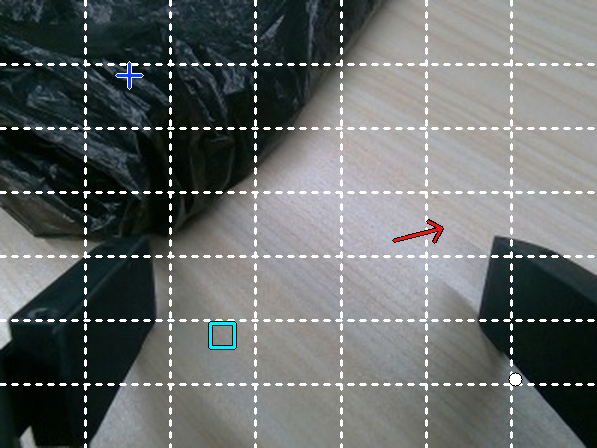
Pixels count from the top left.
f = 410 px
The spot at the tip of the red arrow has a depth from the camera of 119 millimeters.
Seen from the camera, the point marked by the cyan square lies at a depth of 102 millimeters.
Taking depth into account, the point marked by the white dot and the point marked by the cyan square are 73 millimeters apart.
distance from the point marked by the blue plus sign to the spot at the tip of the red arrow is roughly 91 millimeters
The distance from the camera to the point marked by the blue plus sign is 87 millimeters.
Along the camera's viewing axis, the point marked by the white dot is 101 millimeters out.
